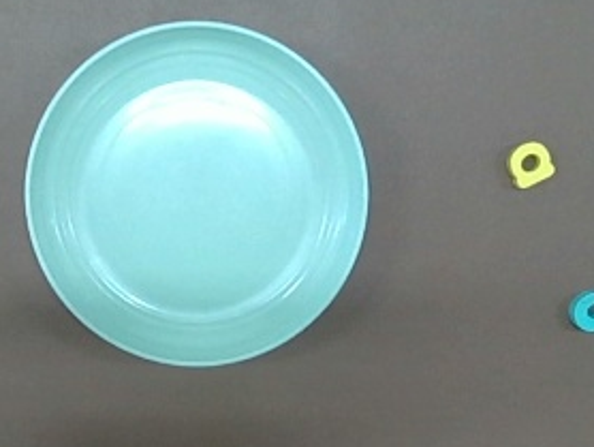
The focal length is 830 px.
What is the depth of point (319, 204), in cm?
49.6
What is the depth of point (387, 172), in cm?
50.3
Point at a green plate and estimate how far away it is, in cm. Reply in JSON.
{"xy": [197, 167], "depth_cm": 49.4}
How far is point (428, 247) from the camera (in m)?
0.513
